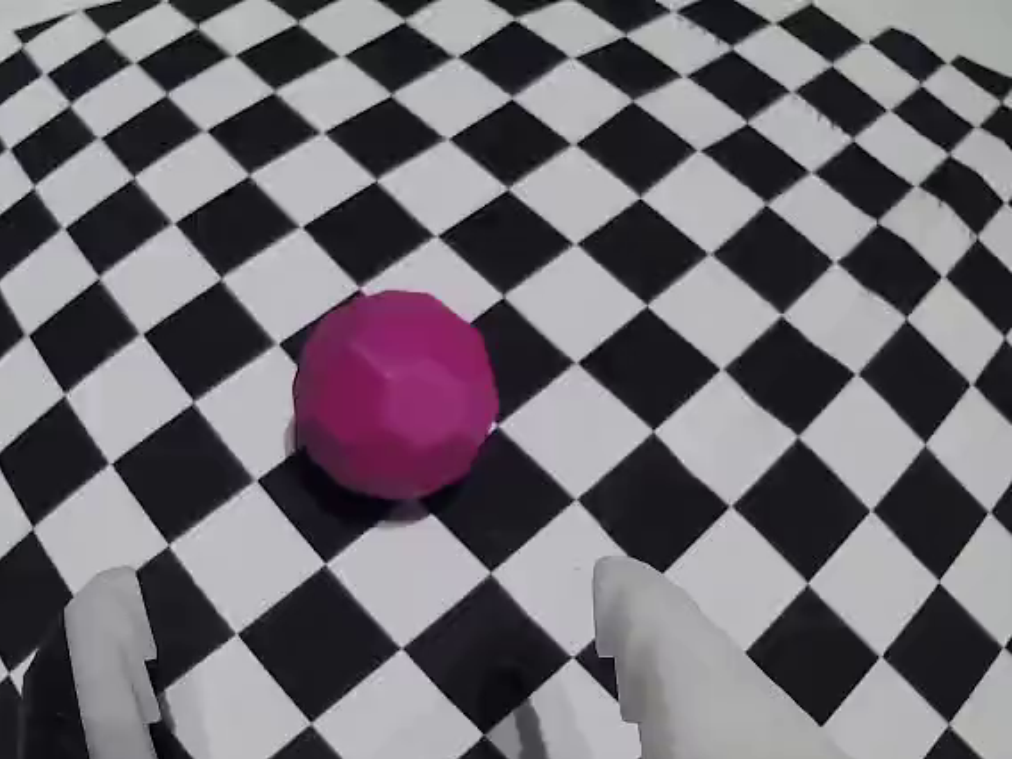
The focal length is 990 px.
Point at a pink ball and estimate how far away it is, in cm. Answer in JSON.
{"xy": [396, 392], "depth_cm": 14.5}
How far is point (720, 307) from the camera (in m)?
0.19
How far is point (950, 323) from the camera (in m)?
0.19
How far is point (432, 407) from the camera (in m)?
0.15
